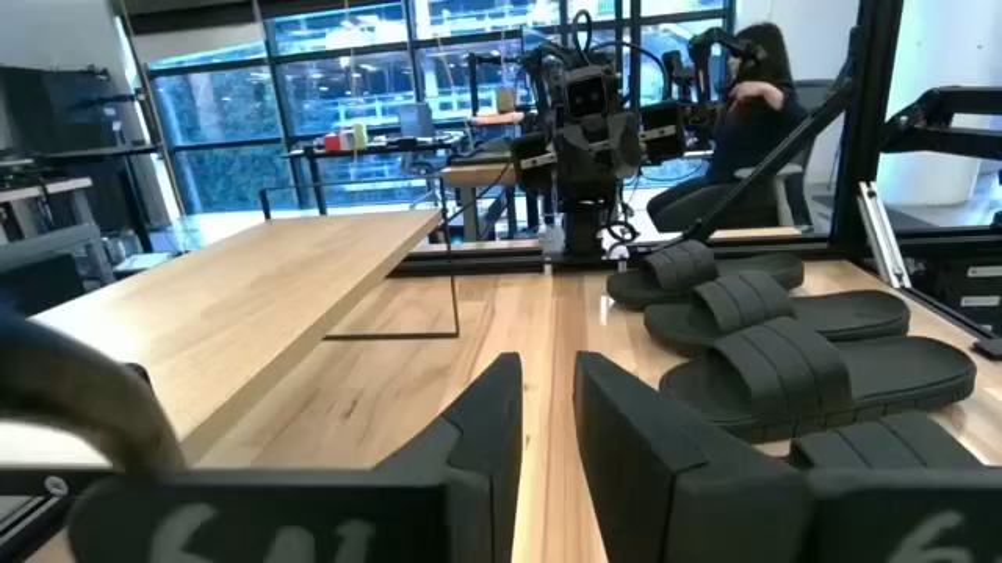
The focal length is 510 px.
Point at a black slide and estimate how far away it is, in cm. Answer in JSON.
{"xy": [736, 302], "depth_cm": 47.3}
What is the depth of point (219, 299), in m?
0.309
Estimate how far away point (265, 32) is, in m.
4.047
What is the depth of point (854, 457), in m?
0.265
